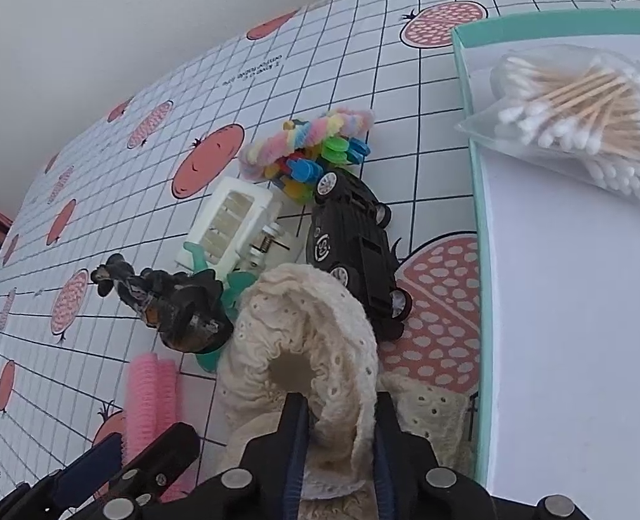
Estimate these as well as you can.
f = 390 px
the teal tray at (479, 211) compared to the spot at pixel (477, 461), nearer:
spot at pixel (477, 461)
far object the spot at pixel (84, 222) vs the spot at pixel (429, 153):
spot at pixel (84, 222)
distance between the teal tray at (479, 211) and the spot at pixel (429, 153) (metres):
0.072
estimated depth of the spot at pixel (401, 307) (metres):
0.142
